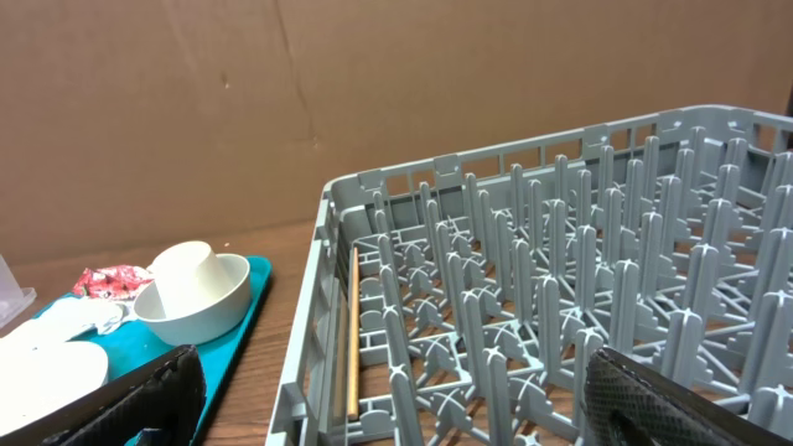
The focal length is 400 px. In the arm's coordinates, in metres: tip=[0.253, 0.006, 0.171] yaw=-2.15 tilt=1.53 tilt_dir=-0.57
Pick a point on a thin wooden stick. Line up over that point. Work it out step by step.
Thin wooden stick: at (353, 328)
Spot straight below the gripper: below the image
Offset right in the image ≈ -0.066 m
Offset up in the image ≈ 0.208 m
Image right, in the arm's axes = (cos(yaw), sin(yaw)) = (cos(-2.15), sin(-2.15)) = (-0.547, -0.837)
Image up, in the arm's axes = (-sin(yaw), cos(yaw)) = (0.837, -0.547)
Move = offset right × image right + offset up × image up = -0.066 × (-0.547, -0.837) + 0.208 × (0.837, -0.547) = (0.210, -0.059) m
Target = tip + move = (0.253, 0.006) + (0.210, -0.059) = (0.463, -0.053) m
Length of the move = √(0.210² + (-0.059)²) = 0.218 m
Lined up before moving (within 0.02 m)? 0.218 ≥ 0.02, so no
